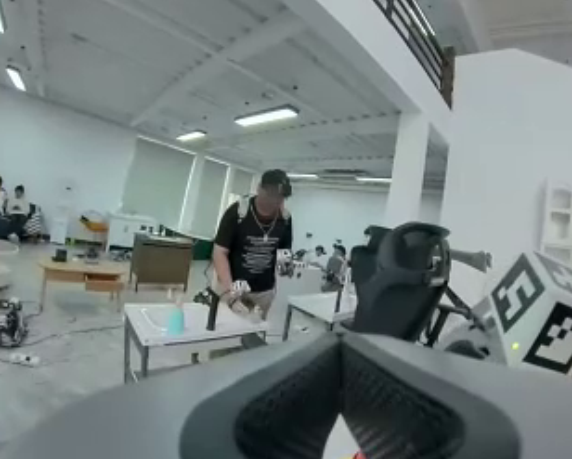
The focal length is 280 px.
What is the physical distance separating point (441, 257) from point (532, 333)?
71.8 cm

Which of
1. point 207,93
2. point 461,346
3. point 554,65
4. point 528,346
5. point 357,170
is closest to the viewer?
point 528,346

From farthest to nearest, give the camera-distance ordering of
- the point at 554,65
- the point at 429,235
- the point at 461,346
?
the point at 554,65
the point at 429,235
the point at 461,346

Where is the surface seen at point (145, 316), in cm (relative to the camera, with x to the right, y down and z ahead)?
(-72.4, 45.5, 139.6)

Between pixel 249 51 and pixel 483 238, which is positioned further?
pixel 483 238

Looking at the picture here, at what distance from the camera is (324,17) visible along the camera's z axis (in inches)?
54.60

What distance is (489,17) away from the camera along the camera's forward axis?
12.643 ft

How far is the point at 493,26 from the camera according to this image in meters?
4.044

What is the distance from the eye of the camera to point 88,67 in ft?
10.281

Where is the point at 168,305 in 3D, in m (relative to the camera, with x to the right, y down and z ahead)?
(-0.692, 0.450, 1.615)

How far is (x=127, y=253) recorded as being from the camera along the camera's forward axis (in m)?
5.541

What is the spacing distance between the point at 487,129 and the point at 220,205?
5.333m

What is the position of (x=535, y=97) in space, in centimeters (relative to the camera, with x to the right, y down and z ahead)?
(268.6, -139.2, 209.2)

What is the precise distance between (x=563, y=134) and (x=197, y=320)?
3.558 meters

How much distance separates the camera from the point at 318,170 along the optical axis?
227.99 inches

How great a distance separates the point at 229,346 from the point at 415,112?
8.200 ft

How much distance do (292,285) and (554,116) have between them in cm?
427.8

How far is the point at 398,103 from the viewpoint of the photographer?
2.265 metres

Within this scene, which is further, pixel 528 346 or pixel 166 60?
pixel 166 60

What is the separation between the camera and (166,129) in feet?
17.600

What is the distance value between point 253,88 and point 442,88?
8.193 ft

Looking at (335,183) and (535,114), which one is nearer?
(535,114)

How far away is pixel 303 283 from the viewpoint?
4746 mm
